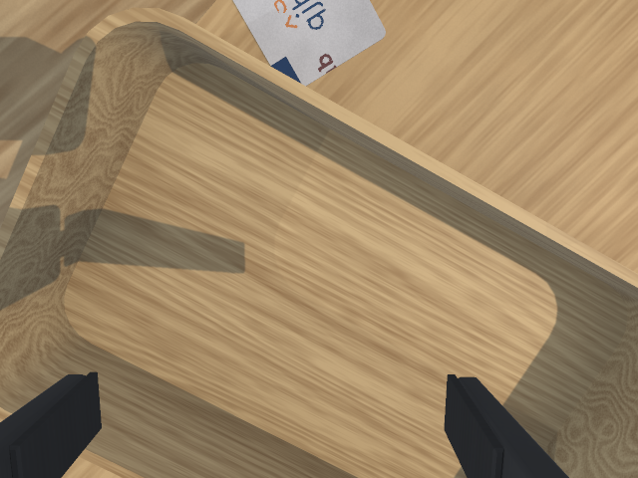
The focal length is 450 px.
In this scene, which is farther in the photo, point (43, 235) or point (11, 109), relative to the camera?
point (11, 109)

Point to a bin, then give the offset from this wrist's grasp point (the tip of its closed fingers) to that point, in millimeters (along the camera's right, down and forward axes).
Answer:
(290, 280), offset (-3, -19, 117)

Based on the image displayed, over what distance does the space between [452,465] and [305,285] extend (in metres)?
0.128

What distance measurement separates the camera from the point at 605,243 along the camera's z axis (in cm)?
22.4

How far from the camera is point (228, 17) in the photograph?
20.9 centimetres

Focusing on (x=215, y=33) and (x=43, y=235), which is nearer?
(x=43, y=235)

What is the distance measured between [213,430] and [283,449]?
0.039 m

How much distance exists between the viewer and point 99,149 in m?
0.189

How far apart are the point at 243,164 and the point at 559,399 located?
0.665 feet

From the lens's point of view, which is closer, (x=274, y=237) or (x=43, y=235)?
(x=43, y=235)

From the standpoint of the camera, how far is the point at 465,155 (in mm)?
218

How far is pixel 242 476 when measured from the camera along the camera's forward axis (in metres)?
0.203

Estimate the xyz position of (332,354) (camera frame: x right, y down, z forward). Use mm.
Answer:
(7, 60, 234)

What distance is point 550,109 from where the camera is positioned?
21.4 centimetres

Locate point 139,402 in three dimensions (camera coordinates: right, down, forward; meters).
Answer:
(-0.085, 0.077, 0.213)

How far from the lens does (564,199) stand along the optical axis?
22.1 cm

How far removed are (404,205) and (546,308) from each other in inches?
3.54

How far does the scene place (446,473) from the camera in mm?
244
